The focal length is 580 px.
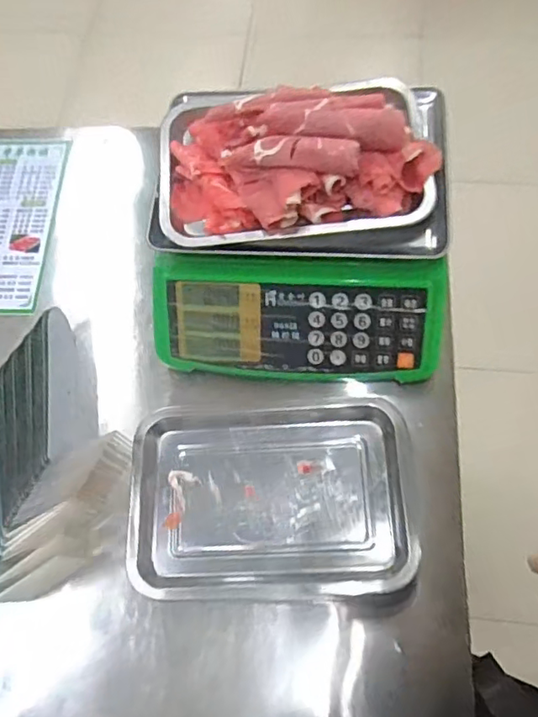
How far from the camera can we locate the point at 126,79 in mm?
2103

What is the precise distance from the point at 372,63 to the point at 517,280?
102.9 cm

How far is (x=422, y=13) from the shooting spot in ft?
6.917

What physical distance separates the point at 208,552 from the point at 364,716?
0.727ft

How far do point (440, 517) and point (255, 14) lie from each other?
193.5cm

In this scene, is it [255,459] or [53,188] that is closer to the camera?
[255,459]

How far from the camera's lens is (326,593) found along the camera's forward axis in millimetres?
602

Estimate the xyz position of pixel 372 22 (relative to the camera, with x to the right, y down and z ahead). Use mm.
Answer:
(384, -1242, 2119)

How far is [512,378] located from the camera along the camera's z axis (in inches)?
72.22

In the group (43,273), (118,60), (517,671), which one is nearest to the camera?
(43,273)

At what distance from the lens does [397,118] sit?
0.583 meters

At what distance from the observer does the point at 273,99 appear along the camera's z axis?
0.629m

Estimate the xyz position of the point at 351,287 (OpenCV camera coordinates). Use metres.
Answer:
(0.093, -0.081, 0.648)

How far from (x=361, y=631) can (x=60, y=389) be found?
429 millimetres

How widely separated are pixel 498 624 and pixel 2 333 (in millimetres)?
1275

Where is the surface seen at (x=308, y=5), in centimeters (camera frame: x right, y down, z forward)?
(13.9, -125.6, 204.2)

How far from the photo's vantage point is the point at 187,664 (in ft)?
1.980

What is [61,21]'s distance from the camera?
6.590 feet

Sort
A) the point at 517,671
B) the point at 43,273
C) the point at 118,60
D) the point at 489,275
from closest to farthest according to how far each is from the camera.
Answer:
the point at 43,273
the point at 517,671
the point at 489,275
the point at 118,60

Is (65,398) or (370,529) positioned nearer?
(370,529)

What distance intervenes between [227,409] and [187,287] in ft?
0.527

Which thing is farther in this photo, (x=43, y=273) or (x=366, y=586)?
(x=43, y=273)

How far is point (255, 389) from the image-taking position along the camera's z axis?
72.1cm
